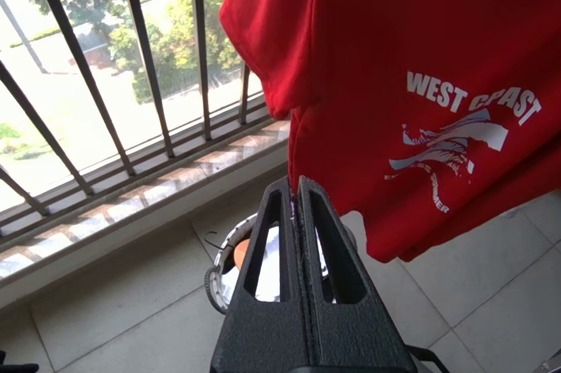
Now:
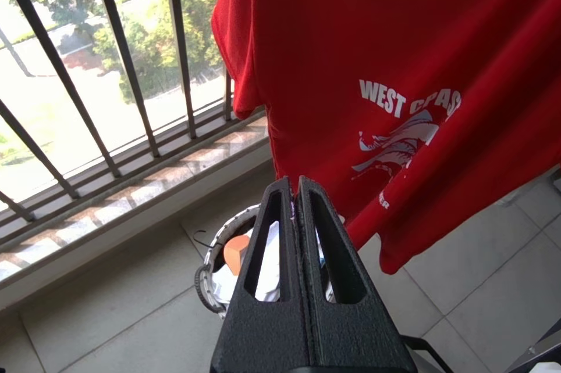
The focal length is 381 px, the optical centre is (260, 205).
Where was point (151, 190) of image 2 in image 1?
[164, 189]
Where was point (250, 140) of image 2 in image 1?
[264, 144]
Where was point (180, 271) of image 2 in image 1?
[188, 271]
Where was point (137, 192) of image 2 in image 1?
[150, 191]
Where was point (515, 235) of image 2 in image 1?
[526, 249]
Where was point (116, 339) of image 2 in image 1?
[123, 336]
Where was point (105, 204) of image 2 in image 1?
[118, 202]
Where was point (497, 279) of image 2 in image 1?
[507, 293]
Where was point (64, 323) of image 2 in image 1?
[72, 318]
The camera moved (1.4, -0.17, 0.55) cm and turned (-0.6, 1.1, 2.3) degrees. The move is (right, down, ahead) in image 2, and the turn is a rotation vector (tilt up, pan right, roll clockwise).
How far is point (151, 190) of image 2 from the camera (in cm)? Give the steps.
Match in image 1: (164, 189)
Lens distortion: small
Without the rotation = (164, 189) rotated by (0.6, -1.1, -2.3) degrees = (155, 189)
Parallax in x = 155 - 151 = 4 px, too small to triangulate
Depth ≈ 124.7 cm
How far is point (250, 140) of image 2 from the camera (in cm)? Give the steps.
Match in image 1: (264, 144)
Lens distortion: small
Without the rotation = (264, 144) rotated by (0.6, -1.1, -2.3) degrees = (254, 140)
Parallax in x = 254 - 250 = 4 px, too small to triangulate
Depth ≈ 135.3 cm
